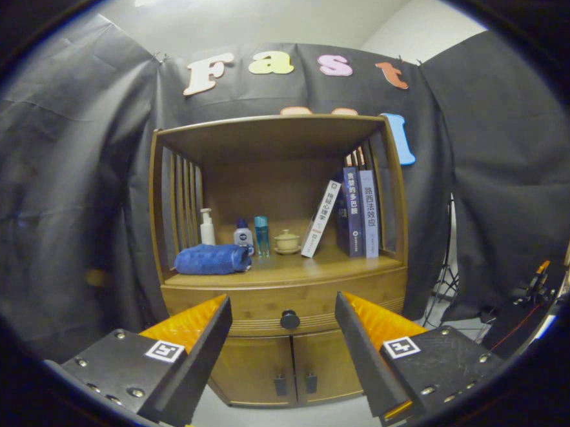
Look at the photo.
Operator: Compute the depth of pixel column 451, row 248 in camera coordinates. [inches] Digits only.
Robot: 38.7
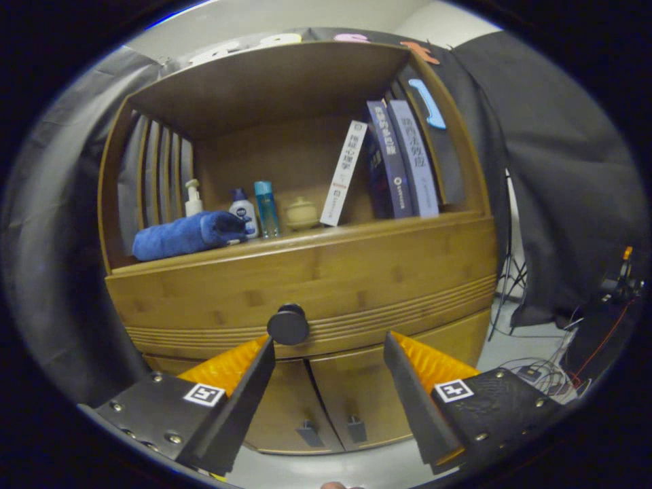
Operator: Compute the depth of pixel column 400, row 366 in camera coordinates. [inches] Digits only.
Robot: 4.0
